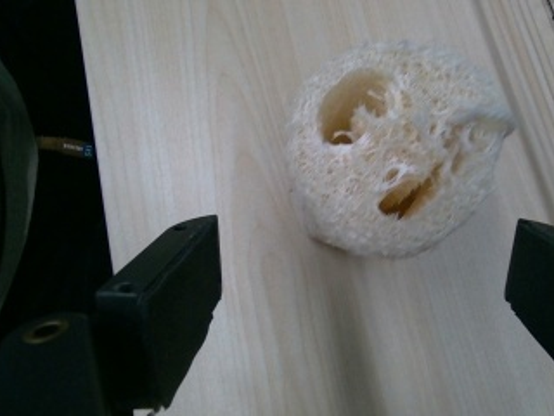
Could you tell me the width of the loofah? ~59 millimeters.
